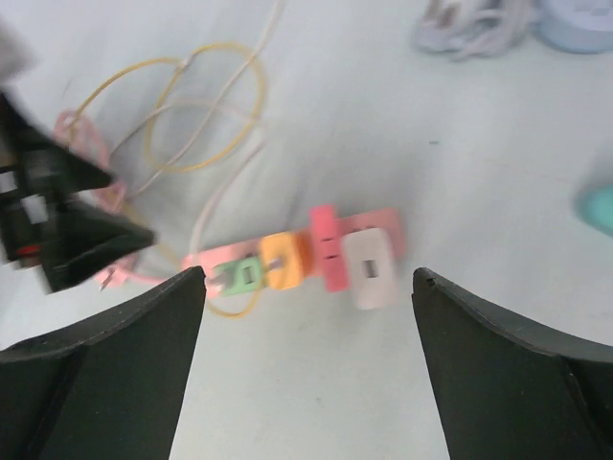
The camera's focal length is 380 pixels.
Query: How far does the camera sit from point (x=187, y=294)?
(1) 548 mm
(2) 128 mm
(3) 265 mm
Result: (2)
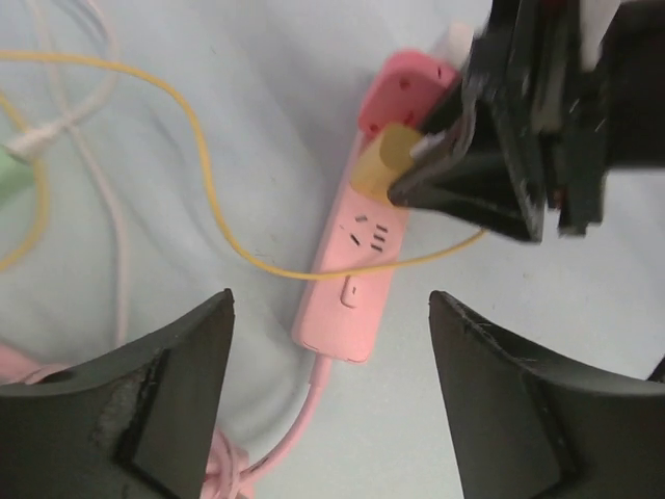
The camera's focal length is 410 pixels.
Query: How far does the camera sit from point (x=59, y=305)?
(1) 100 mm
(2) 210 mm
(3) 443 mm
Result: (2)
